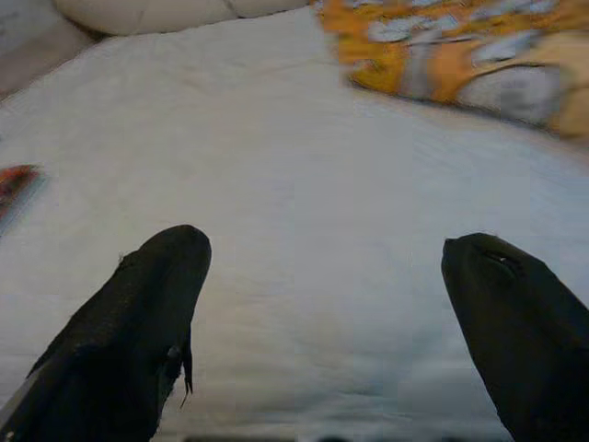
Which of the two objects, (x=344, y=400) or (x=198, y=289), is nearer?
(x=198, y=289)

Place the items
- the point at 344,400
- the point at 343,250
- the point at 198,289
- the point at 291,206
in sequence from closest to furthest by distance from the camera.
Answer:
the point at 198,289
the point at 344,400
the point at 343,250
the point at 291,206

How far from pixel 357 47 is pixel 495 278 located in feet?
2.52

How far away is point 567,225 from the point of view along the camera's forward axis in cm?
32.8

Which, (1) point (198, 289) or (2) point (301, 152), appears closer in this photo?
(1) point (198, 289)

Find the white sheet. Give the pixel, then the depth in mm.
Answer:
(304,184), 422 mm

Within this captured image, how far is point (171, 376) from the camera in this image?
7.5cm

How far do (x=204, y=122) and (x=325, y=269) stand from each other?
1.184ft

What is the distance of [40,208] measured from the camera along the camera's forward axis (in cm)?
44.7

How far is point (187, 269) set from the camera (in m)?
0.09

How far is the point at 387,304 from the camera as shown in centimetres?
30.6

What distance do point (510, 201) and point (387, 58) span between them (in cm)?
29.8

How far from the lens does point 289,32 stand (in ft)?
3.03

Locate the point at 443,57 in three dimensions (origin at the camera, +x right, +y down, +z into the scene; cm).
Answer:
(19.3, -22.3, 50.1)

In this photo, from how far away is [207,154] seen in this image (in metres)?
0.50

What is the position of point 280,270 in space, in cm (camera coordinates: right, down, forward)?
(-1.7, 4.2, 33.5)

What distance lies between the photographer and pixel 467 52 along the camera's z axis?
48.8 centimetres

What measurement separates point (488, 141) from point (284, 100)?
31.3 cm
